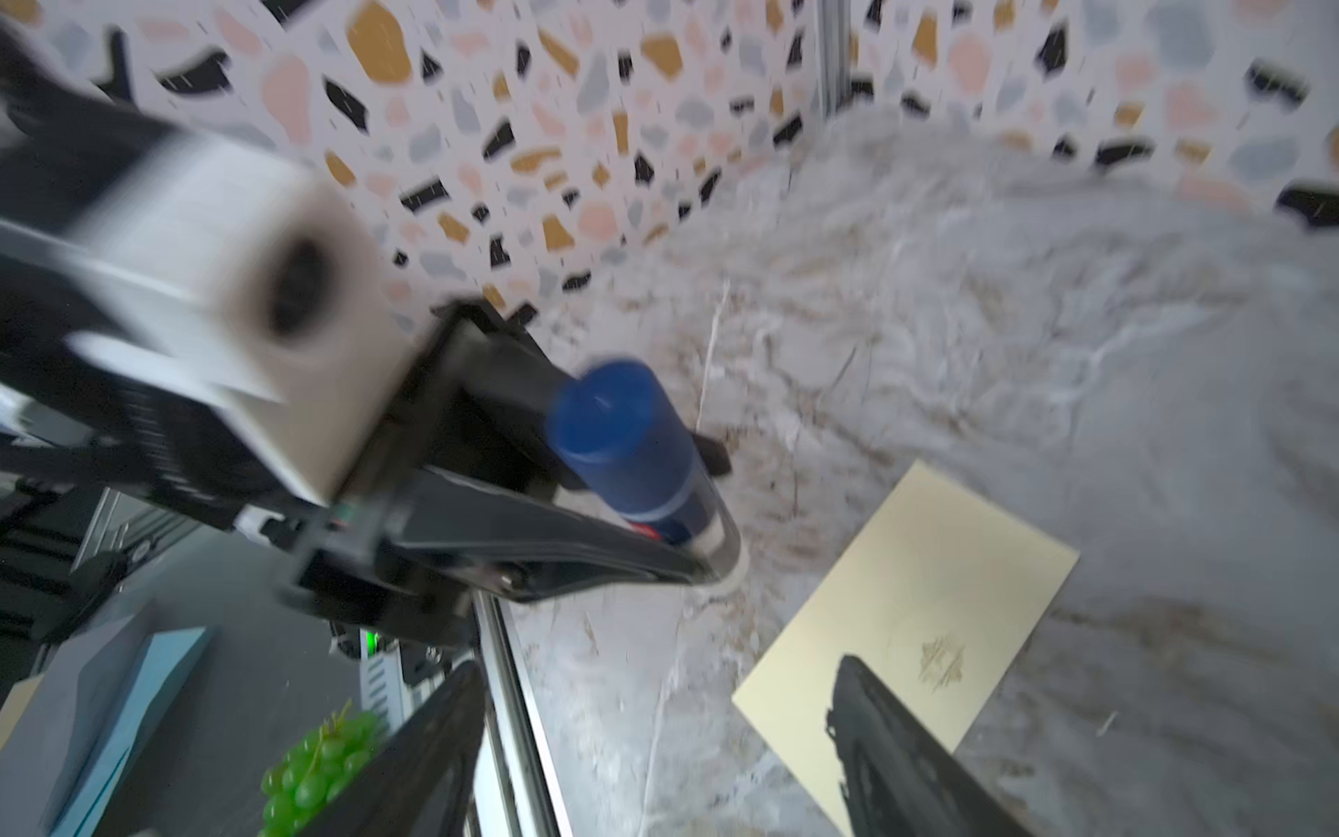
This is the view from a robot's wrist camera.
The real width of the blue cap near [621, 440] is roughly 2.4 centimeters.
